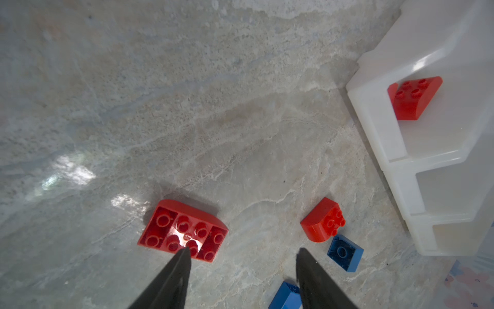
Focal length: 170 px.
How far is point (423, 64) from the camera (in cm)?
14.0
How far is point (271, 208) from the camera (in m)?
0.19
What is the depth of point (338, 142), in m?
0.22
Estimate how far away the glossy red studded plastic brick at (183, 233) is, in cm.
14.2
